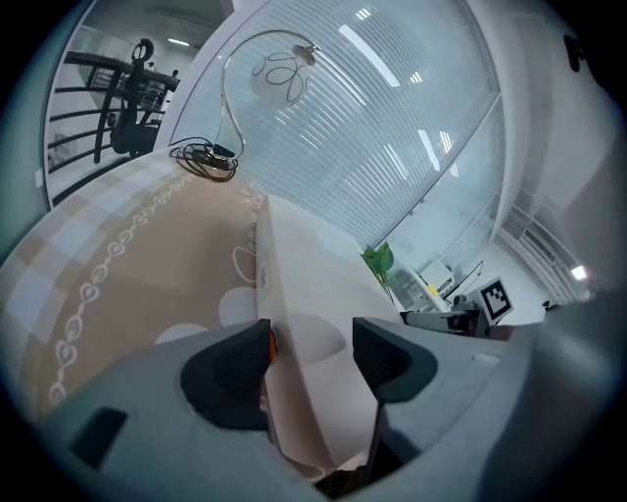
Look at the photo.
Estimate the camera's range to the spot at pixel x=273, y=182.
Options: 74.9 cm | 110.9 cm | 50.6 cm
50.6 cm

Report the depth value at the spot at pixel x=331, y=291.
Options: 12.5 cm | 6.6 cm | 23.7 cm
12.5 cm

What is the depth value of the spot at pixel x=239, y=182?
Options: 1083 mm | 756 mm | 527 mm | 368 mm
368 mm

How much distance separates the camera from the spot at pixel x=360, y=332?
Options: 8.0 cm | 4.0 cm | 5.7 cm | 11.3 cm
8.0 cm

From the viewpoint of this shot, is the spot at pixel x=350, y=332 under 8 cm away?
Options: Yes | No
No

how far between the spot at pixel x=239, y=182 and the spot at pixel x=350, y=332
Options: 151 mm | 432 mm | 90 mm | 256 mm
432 mm

